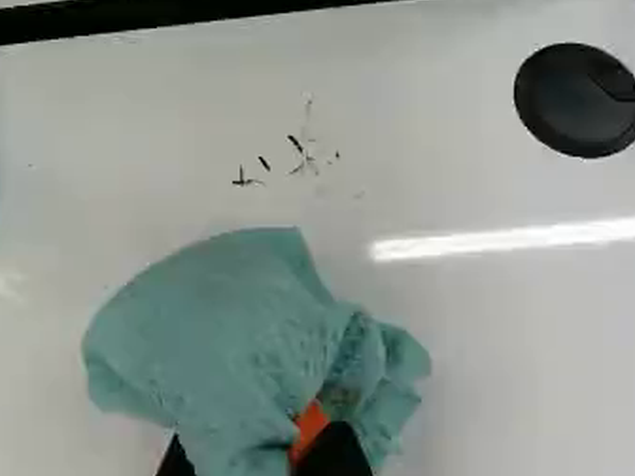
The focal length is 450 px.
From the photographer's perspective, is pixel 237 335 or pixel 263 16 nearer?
pixel 237 335

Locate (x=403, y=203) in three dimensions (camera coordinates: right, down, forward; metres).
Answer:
(0.054, -0.020, 0.313)

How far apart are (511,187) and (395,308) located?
115 mm

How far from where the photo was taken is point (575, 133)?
1.132 feet

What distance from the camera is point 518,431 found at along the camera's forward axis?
0.262m

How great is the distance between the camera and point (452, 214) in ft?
1.031

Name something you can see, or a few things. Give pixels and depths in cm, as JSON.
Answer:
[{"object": "bunched blue-green towel", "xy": [223, 325], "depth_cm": 11.3}]

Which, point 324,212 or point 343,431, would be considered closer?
point 343,431

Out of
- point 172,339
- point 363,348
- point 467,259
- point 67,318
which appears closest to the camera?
point 172,339

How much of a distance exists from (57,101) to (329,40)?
0.640ft

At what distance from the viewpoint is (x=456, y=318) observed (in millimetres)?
285

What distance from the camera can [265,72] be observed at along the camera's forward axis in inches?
13.46

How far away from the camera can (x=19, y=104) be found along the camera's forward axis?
313mm

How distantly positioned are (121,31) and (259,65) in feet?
0.355

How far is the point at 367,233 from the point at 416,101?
10.4 cm

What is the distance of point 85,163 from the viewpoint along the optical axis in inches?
11.84

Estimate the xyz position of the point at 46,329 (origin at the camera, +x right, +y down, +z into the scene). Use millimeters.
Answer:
(-165, 54, 252)

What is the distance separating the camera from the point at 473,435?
257 millimetres
